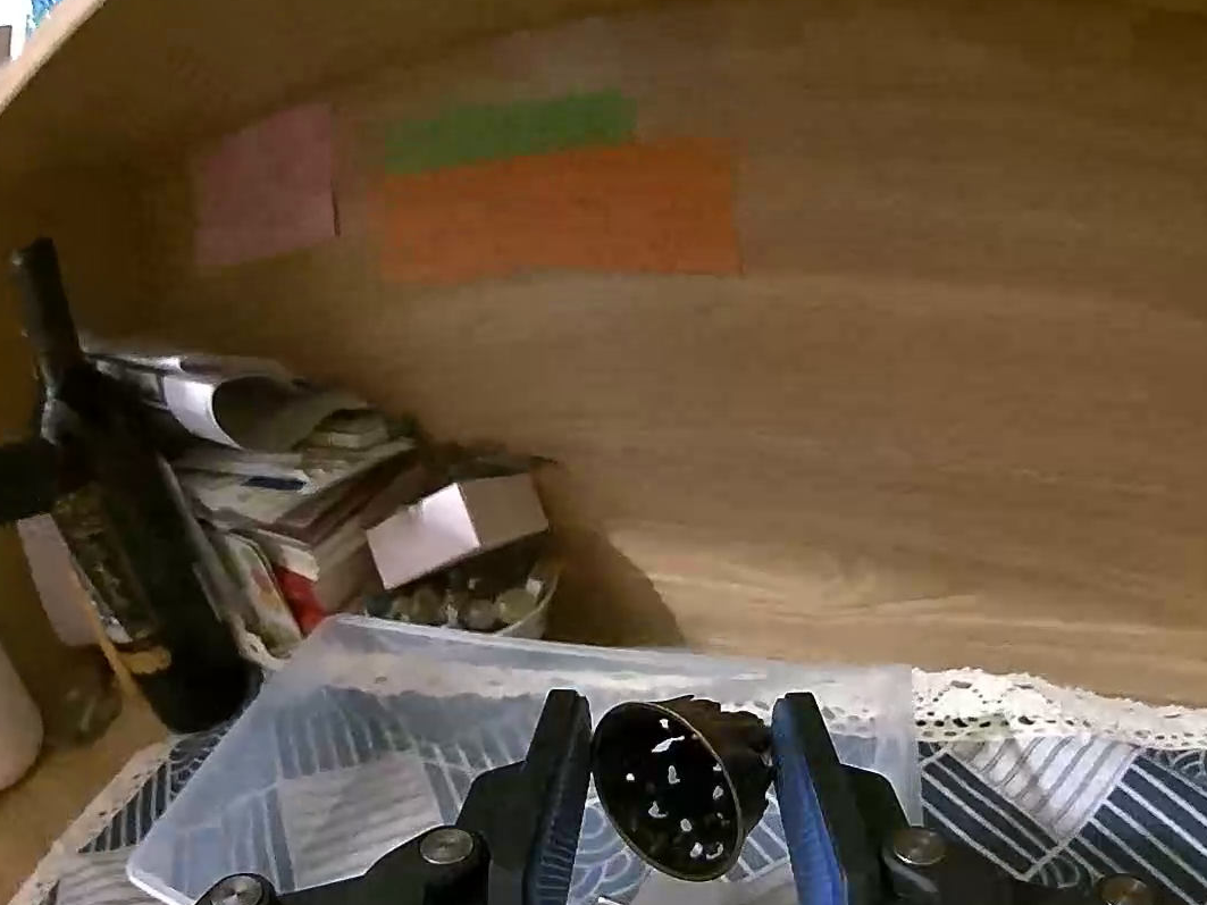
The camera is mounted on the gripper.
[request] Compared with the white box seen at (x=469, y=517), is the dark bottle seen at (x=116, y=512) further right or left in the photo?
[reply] Left
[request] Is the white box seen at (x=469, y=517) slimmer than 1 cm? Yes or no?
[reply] No
